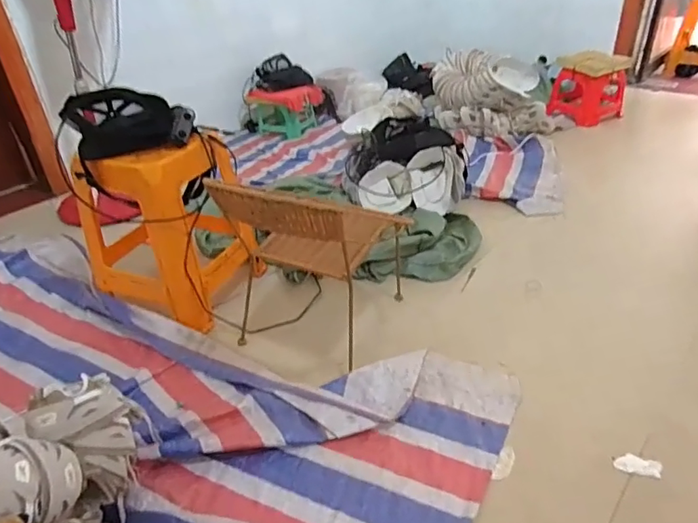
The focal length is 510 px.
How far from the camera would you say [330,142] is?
234.8 centimetres

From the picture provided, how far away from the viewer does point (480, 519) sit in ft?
2.959

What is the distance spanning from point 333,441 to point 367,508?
0.503 ft

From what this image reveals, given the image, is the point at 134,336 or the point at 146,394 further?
the point at 134,336

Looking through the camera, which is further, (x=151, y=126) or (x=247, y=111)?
(x=247, y=111)

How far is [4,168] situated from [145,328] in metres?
1.200

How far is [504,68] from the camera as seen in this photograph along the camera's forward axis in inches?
97.62

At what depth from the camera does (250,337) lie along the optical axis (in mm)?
1349

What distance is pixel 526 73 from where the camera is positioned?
8.391 ft

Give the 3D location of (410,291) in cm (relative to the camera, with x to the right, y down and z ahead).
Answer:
(17.7, 8.8, 146.4)

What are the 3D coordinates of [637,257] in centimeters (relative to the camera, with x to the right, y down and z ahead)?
(94.3, -1.4, 166.0)

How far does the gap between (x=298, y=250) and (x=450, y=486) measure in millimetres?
604

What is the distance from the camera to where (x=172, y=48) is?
91.00 inches

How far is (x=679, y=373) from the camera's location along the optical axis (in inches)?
47.66

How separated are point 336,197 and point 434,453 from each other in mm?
941

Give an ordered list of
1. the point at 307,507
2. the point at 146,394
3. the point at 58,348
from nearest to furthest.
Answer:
the point at 307,507, the point at 146,394, the point at 58,348

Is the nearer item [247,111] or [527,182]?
[527,182]

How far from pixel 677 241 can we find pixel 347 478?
1407mm

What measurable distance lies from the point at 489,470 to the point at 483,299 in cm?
55.1

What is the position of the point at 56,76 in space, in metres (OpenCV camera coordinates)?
(-1.141, -0.724, 1.983)

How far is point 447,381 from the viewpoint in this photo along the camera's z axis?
1.182m

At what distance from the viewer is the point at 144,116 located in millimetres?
1262

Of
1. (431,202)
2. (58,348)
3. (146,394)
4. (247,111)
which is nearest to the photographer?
(146,394)
